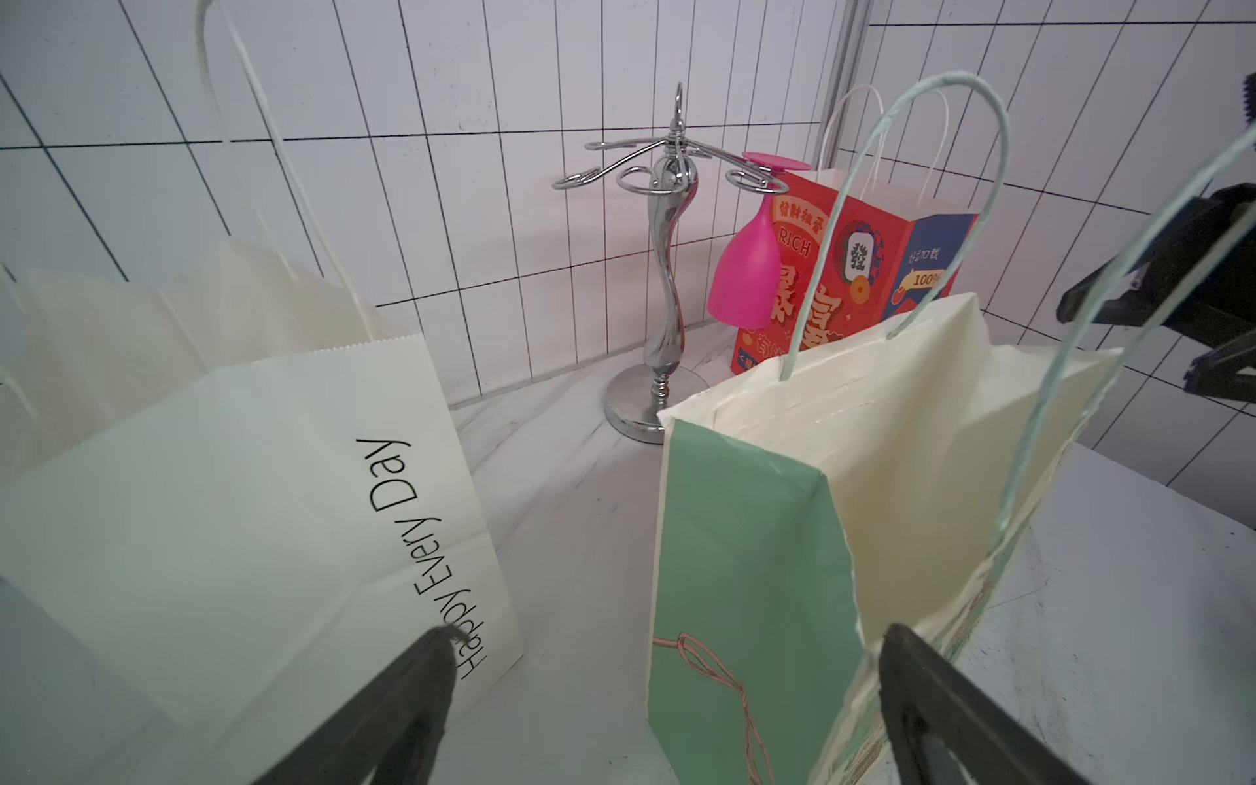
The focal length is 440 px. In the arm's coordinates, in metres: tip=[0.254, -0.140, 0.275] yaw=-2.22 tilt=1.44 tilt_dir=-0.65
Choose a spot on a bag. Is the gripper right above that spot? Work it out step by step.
Bag: pixel (250, 535)
Where the gripper would land: below the picture
Offset right in the picture: about -0.150 m
Offset up in the picture: about 0.058 m
Picture right, in the arm's axes = (cos(yaw), sin(yaw)) = (cos(-2.22), sin(-2.22)) = (-0.605, -0.797)
Picture up, in the arm's axes = (-sin(yaw), cos(yaw)) = (0.797, -0.605)
Move = offset right * picture right + offset up * picture up = -0.150 * (-0.605, -0.797) + 0.058 * (0.797, -0.605) = (0.137, 0.084) m
Goal = tip + move = (0.254, -0.140) + (0.137, 0.084) = (0.391, -0.056) m
Distance to move = sqrt(0.137^2 + 0.084^2) = 0.161 m
Lined up (within 0.02 m)? 0.161 >= 0.02, so no
